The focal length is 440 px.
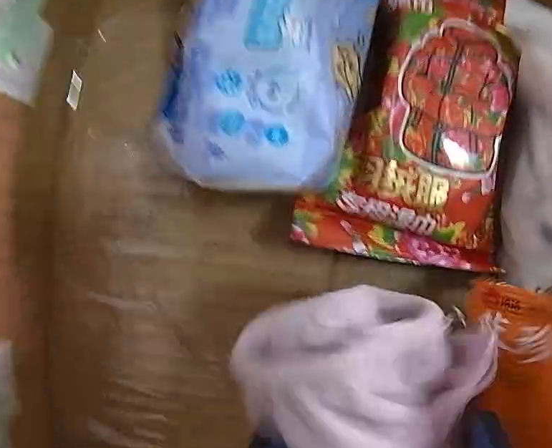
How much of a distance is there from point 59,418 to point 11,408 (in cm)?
3.2

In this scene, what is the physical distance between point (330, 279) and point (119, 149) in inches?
3.77

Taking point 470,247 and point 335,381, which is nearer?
point 335,381

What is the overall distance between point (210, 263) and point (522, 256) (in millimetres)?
112

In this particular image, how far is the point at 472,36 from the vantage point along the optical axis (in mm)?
132

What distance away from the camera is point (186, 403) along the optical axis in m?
0.166

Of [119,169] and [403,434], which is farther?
[119,169]

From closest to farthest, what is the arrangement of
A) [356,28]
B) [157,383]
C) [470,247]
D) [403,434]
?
[403,434] < [356,28] < [470,247] < [157,383]

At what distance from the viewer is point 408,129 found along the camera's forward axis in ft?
0.438

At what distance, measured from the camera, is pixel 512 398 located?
113mm

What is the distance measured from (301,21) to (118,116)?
0.274 feet

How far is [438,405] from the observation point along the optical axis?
0.102m

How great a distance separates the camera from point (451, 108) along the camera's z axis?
0.440ft

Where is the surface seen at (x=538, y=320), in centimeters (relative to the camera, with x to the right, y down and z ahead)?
(7.8, 2.7, 11.2)

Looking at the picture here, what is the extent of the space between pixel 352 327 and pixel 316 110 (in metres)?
0.059

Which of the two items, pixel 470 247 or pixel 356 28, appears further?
pixel 470 247

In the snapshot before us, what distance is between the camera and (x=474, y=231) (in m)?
0.142

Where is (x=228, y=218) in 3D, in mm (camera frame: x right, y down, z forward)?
(-18, -2, 163)

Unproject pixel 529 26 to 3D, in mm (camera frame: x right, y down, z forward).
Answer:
(80, -72, 122)

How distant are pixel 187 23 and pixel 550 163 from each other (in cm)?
12.2

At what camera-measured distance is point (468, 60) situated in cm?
13.3

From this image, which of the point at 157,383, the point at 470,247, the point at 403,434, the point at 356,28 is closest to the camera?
the point at 403,434

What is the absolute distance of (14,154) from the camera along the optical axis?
136 mm
